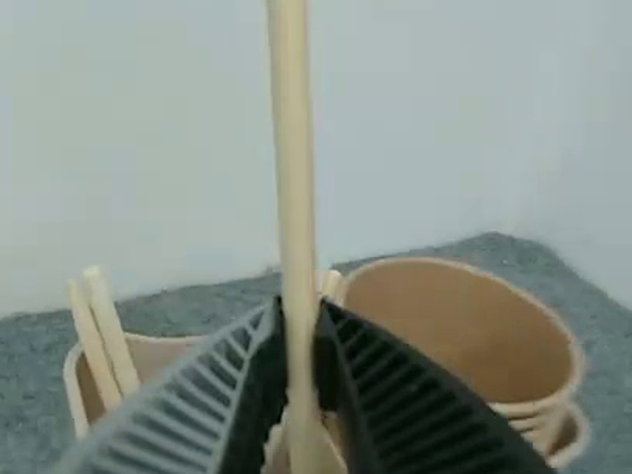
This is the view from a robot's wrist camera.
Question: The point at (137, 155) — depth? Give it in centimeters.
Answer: The depth is 50.4 cm.

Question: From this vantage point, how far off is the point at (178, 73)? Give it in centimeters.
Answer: Estimated at 48.7 cm.

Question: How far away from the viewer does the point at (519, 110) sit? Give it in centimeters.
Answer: The point at (519, 110) sits about 67.9 cm away.

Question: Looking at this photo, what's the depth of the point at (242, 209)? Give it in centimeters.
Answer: It's roughly 56.7 cm from the lens.

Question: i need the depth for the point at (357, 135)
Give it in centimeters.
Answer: Estimated at 60.2 cm.

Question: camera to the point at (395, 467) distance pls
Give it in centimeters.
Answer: Estimated at 8.9 cm.

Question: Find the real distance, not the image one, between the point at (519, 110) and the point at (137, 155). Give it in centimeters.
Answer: approx 37.7 cm

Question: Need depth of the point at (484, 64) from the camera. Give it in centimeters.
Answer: 62.8 cm or so.

